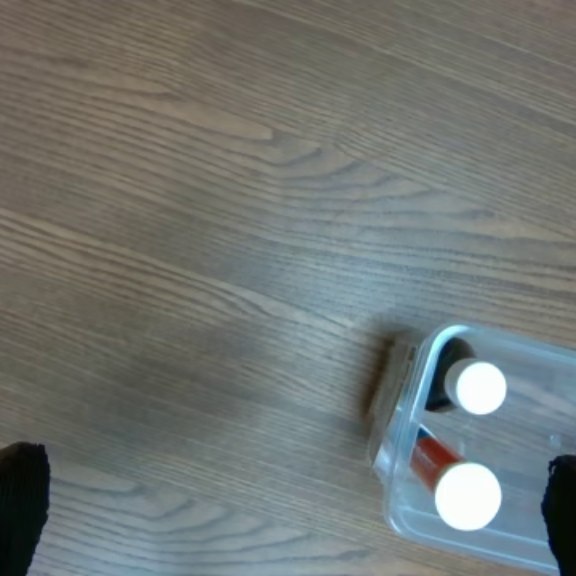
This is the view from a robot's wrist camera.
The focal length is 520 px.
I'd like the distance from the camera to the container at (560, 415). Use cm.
41.7

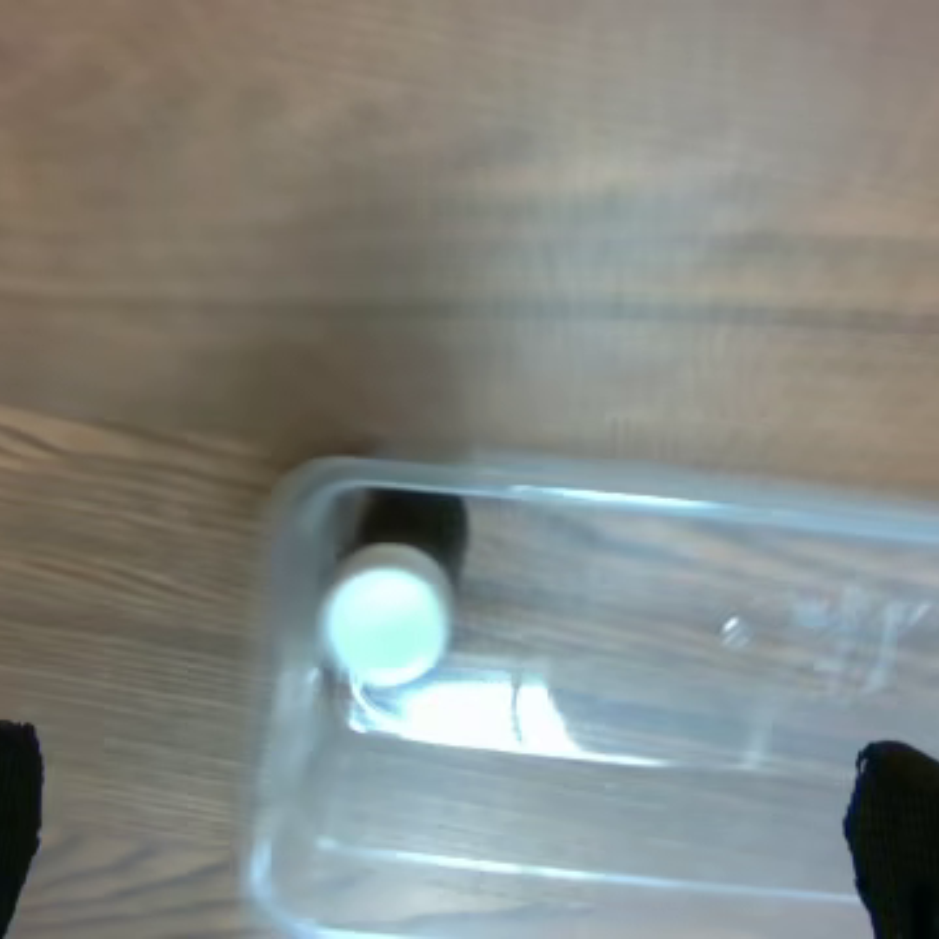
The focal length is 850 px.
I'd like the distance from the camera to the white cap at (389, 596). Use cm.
19.3

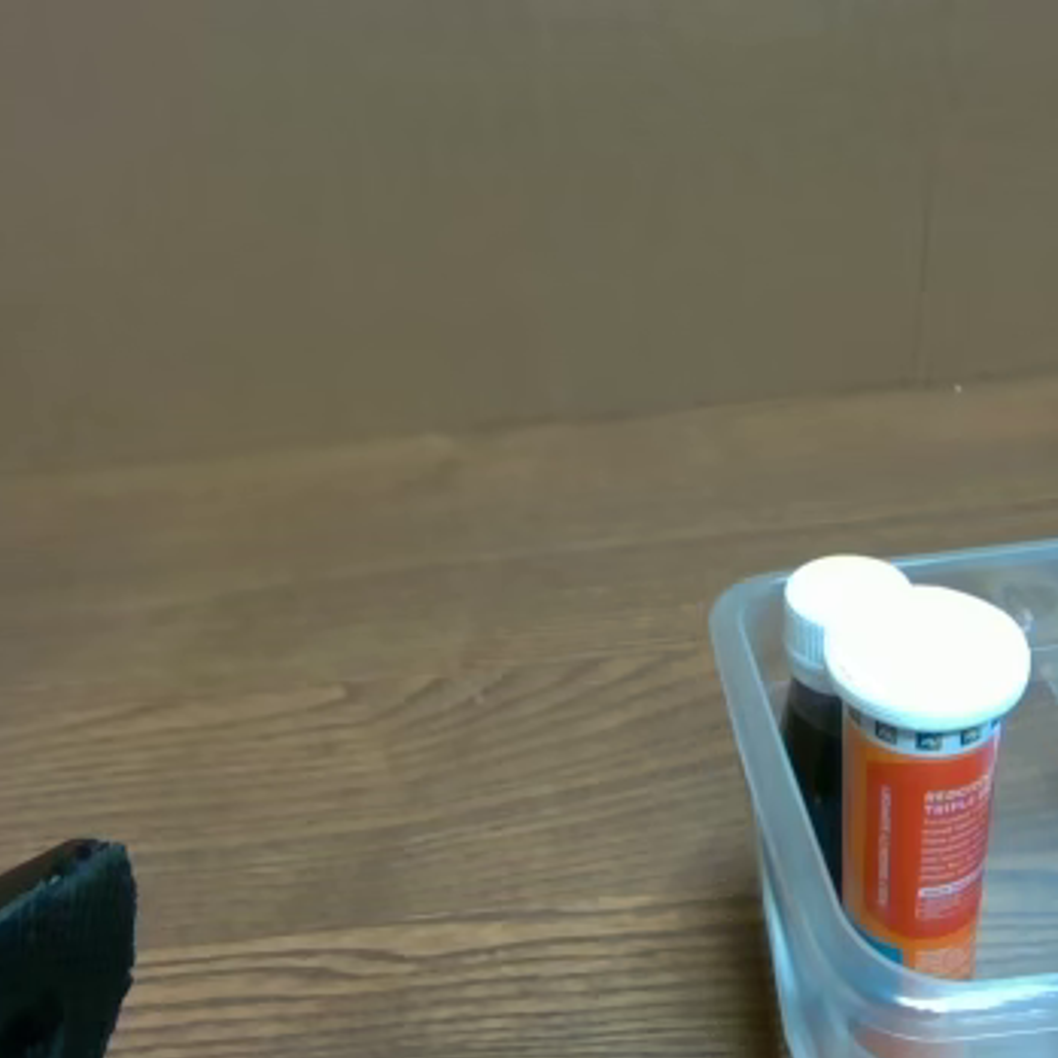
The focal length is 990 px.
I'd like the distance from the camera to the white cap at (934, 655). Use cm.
16.6

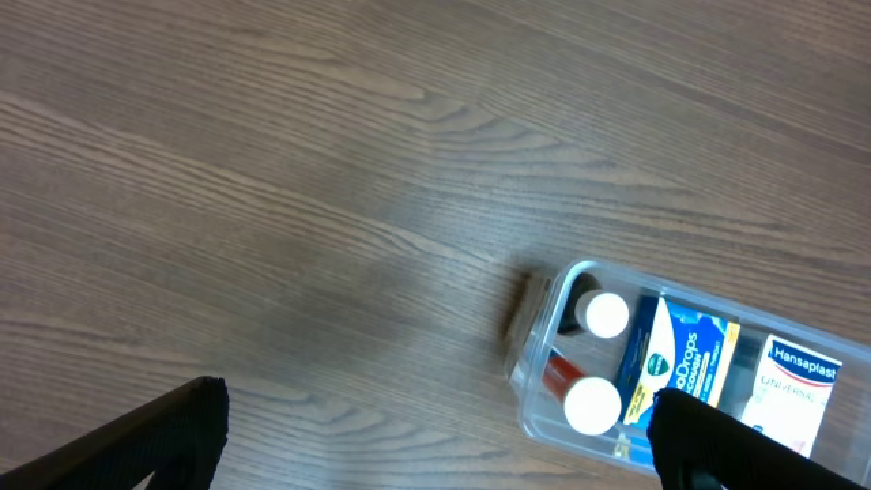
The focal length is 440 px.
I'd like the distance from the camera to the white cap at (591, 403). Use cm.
26.1

